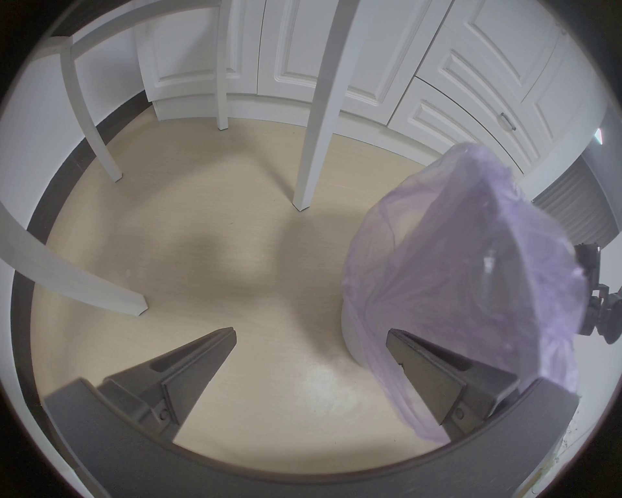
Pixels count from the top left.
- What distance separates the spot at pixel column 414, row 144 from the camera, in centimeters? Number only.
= 47
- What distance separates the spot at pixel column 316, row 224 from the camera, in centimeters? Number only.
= 31
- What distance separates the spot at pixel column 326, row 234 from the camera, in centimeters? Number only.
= 31
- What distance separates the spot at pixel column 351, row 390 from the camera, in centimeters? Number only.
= 20
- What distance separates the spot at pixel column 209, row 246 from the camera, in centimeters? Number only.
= 25
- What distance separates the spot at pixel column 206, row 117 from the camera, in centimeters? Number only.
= 42
